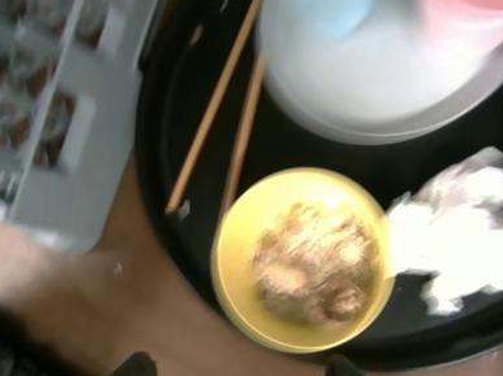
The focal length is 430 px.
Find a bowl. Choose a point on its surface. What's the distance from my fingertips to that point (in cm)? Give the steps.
Where the fingertips would meet: pixel (234, 374), depth ~ 9.5 cm
Bowl: pixel (301, 186), depth ~ 30.7 cm
Ahead = object depth - fingertip depth = 30.7 - 9.5 = 21.2 cm
Right of the fingertips ~ 4.8 cm
Down from the fingertips ~ -5.9 cm
Straight-line distance = sqrt(ahead**2 + right**2 + down**2) = sqrt(21.2**2 + 4.8**2 + (-5.9)**2) = 22.5 cm
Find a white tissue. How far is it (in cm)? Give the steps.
Pixel: (457, 238)
Edges: (438, 175), (485, 292)
Size in the image = sqrt((485 - 438)**2 + (292 - 175)**2) = 126 px
True size ~ 8.3 cm
Depth = focal length * true size / size in the image = 430 * 8.3 / 126 = 28.3 cm
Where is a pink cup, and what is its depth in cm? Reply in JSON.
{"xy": [472, 13], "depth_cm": 20.9}
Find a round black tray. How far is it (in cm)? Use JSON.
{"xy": [412, 340], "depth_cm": 30.3}
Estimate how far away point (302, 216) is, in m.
0.31
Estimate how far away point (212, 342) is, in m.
0.36
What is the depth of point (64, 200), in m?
0.33
